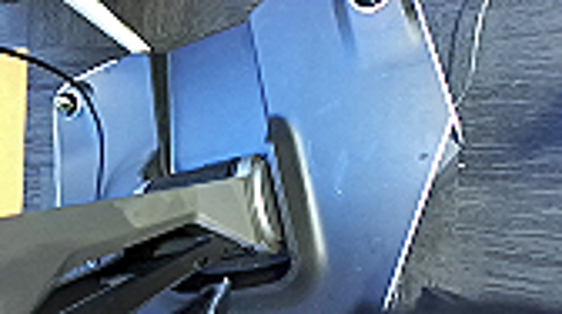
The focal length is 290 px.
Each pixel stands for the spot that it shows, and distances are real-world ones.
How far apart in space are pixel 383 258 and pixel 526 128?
1.421 feet

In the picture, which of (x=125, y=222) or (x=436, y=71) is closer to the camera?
(x=125, y=222)

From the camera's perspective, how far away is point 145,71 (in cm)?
51.3

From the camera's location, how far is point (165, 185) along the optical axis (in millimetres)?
383

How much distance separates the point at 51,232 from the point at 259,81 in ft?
1.25

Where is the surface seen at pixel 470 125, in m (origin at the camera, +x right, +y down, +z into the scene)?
(0.393, -0.069, 0.580)

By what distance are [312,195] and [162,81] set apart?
1.109 ft

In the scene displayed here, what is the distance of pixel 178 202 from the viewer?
23.4 centimetres

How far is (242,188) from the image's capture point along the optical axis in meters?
0.33

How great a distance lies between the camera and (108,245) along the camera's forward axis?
166 mm

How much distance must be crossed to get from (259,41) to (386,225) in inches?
12.80

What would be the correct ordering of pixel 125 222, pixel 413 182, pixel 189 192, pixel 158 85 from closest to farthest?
pixel 125 222 < pixel 189 192 < pixel 413 182 < pixel 158 85

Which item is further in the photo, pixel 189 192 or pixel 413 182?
pixel 413 182

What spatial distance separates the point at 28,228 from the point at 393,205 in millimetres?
355

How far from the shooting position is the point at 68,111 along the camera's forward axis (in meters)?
0.54

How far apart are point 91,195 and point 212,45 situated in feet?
1.14

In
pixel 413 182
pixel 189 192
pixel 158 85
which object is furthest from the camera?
pixel 158 85

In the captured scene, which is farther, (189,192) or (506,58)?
(506,58)

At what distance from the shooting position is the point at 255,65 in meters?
0.48

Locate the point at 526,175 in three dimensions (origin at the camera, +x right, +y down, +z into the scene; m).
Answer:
(0.487, 0.030, 0.556)

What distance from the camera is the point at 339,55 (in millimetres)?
412

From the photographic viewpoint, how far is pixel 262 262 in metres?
0.44

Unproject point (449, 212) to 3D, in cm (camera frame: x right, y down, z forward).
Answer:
(36.6, 10.9, 60.1)
